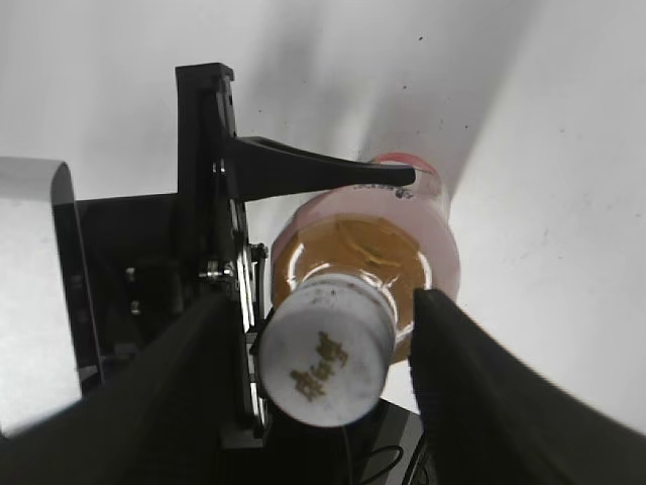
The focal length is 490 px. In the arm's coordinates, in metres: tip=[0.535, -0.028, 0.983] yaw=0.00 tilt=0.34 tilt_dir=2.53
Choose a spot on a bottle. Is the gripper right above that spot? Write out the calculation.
Bottle: pixel (353, 255)
Spot straight below the gripper: (320, 328)
Offset right in the picture ≈ 0.005 m
Offset up in the picture ≈ 0.015 m
Picture right, in the arm's axes = (cos(yaw), sin(yaw)) = (cos(0.00), sin(0.00)) = (1.000, 0.000)
Picture up, in the arm's axes = (-sin(yaw), cos(yaw)) = (0.000, 1.000)
Move = offset right · picture right + offset up · picture up = 0.005 · (1.000, 0.000) + 0.015 · (0.000, 1.000) = (0.005, 0.015) m
Goal = tip + move = (0.535, -0.028) + (0.005, 0.015) = (0.540, -0.013) m
Distance to move = √(0.005² + 0.015²) = 0.016 m
Lined up (within 0.02 m)? 0.016 < 0.02, so yes
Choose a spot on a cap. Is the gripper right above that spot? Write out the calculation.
Cap: pixel (328, 338)
Spot straight below the gripper: (320, 328)
Offset right in the picture ≈ 0.007 m
Offset up in the picture ≈ 0.009 m, ignoring height (the point only appears below the landing spot because of the viewpoint)
Picture right, in the arm's axes = (cos(yaw), sin(yaw)) = (cos(0.00), sin(0.00)) = (1.000, 0.000)
Picture up, in the arm's axes = (-sin(yaw), cos(yaw)) = (0.000, 1.000)
Move = offset right · picture right + offset up · picture up = 0.007 · (1.000, 0.000) + 0.009 · (0.000, 1.000) = (0.007, 0.009) m
Goal = tip + move = (0.535, -0.028) + (0.007, 0.009) = (0.542, -0.019) m
Distance to move = √(0.007² + 0.009²) = 0.011 m
Lined up (within 0.02 m)? 0.011 < 0.02, so yes
